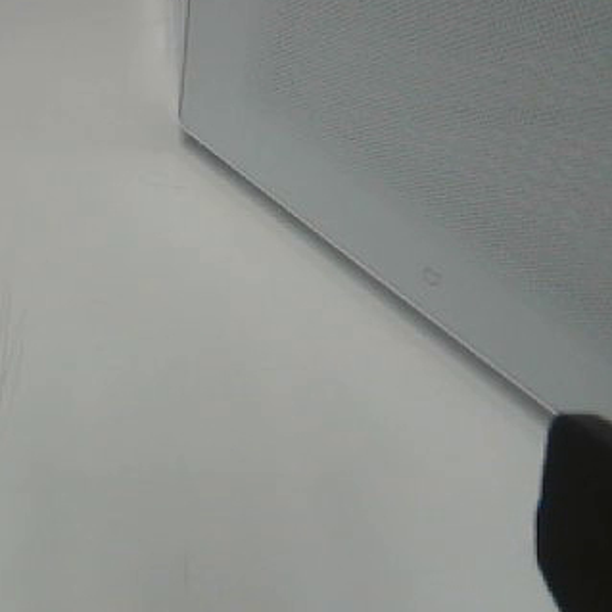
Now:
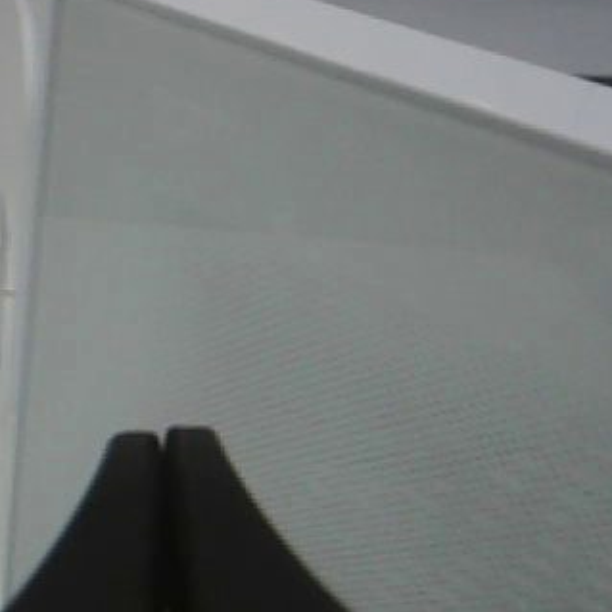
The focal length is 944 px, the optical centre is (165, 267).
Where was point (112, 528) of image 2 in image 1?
on the gripper
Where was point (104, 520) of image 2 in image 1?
on the gripper
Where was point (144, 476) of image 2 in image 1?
on the gripper
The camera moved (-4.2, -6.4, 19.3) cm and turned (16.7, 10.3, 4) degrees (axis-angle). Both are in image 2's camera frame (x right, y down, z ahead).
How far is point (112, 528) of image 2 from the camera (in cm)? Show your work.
Same point in image 1: it moves with the camera, so can't triangulate
Depth ≈ 9.2 cm
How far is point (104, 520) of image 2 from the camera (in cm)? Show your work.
Same point in image 1: it moves with the camera, so can't triangulate
Depth ≈ 9.4 cm
